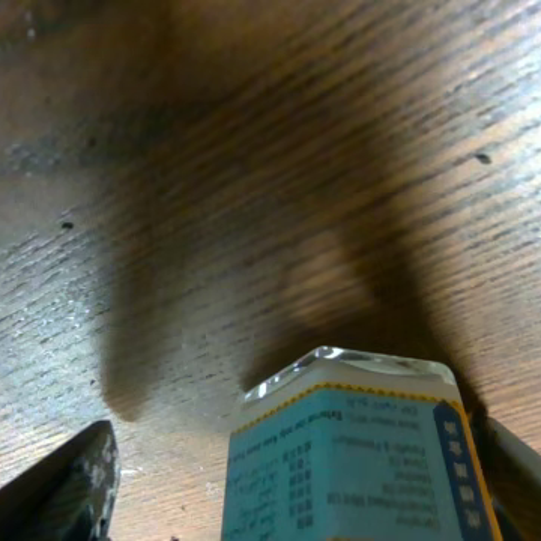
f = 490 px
With respect to the gripper tips, the lateral displacement of the small bottle at [353, 463] is 1.1 cm right.
